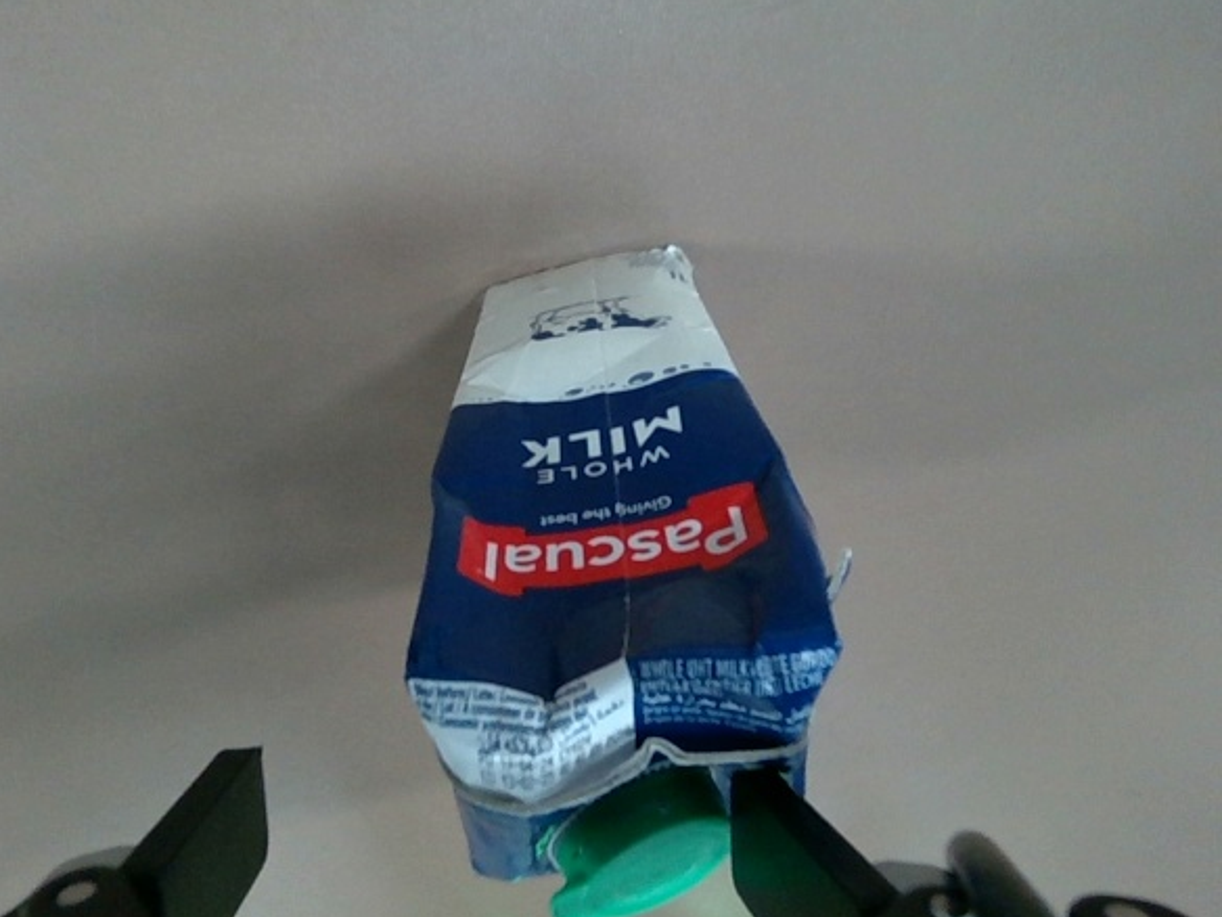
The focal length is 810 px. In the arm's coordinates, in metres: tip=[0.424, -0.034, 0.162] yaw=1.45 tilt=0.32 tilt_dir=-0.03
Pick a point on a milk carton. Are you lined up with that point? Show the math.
Milk carton: at (616, 631)
Spot straight below the gripper: (504, 758)
Error right in the picture ≈ 0.019 m
Error up in the picture ≈ 0.052 m
Picture right, in the arm's axes = (cos(yaw), sin(yaw)) = (cos(1.45), sin(1.45)) = (0.121, 0.993)
Picture up, in the arm's axes = (-sin(yaw), cos(yaw)) = (-0.993, 0.121)
Move = error right × picture right + error up × picture up = 0.019 × (0.121, 0.993) + 0.052 × (-0.993, 0.121) = (-0.049, 0.025) m
Goal = tip + move = (0.424, -0.034) + (-0.049, 0.025) = (0.375, -0.009) m
Length of the move = √((-0.049)² + 0.025²) = 0.055 m
Lined up (within 0.02 m)? 0.055 ≥ 0.02, so no
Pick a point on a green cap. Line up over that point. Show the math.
Green cap: at (632, 855)
Spot straight below the gripper: (504, 758)
Error right in the picture ≈ 0.021 m
Error up in the picture ≈ 0.017 m, after correcting for the viewing angle (in raw pixels, the point is below the landing spot)
Picture right, in the arm's axes = (cos(yaw), sin(yaw)) = (cos(1.45), sin(1.45)) = (0.121, 0.993)
Picture up, in the arm's axes = (-sin(yaw), cos(yaw)) = (-0.993, 0.121)
Move = error right × picture right + error up × picture up = 0.021 × (0.121, 0.993) + 0.017 × (-0.993, 0.121) = (-0.014, 0.023) m
Goal = tip + move = (0.424, -0.034) + (-0.014, 0.023) = (0.410, -0.011) m
Length of the move = √((-0.014)² + 0.023²) = 0.027 m
Lined up before the move (within 0.02 m)? 0.027 ≥ 0.02, so no
